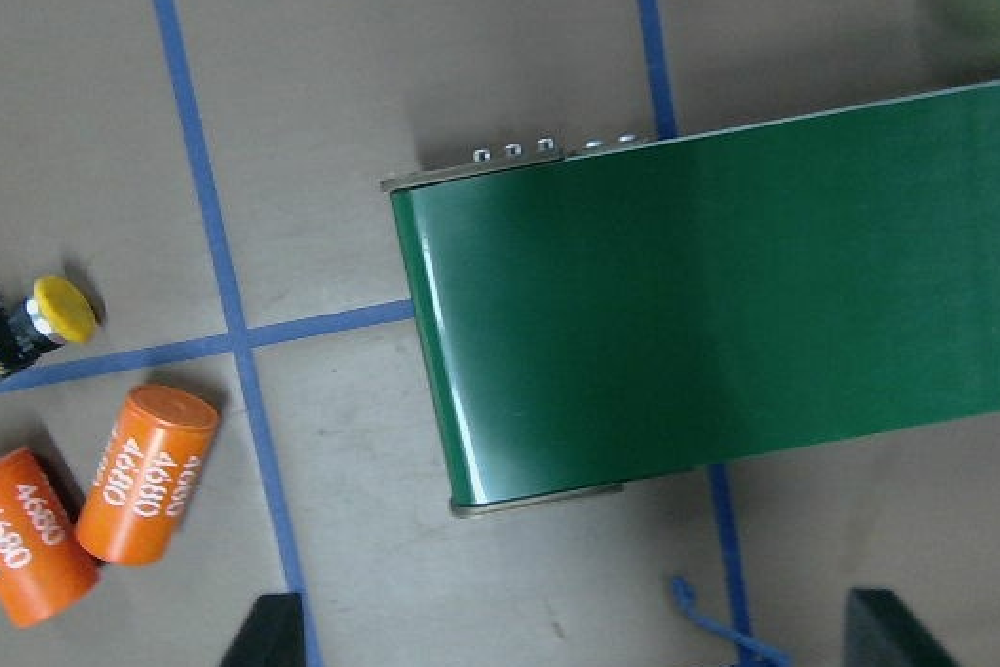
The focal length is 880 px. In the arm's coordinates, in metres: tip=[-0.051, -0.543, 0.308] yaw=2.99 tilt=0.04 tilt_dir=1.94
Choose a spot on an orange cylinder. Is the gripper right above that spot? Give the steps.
Orange cylinder: at (160, 438)
Spot straight below the gripper: (528, 341)
Offset right in the image ≈ -0.178 m
Offset up in the image ≈ -0.052 m
Image right, in the arm's axes = (cos(yaw), sin(yaw)) = (cos(2.99), sin(2.99)) = (-0.989, 0.151)
Image up, in the arm's axes = (-sin(yaw), cos(yaw)) = (-0.151, -0.989)
Move = offset right · image right + offset up · image up = -0.178 · (-0.989, 0.151) + (-0.052) · (-0.151, -0.989) = (0.184, 0.025) m
New position = tip + move = (-0.051, -0.543) + (0.184, 0.025) = (0.133, -0.518) m
Distance to move = √(0.184² + 0.025²) = 0.186 m
Lined up (within 0.02 m)? 0.186 ≥ 0.02, so no
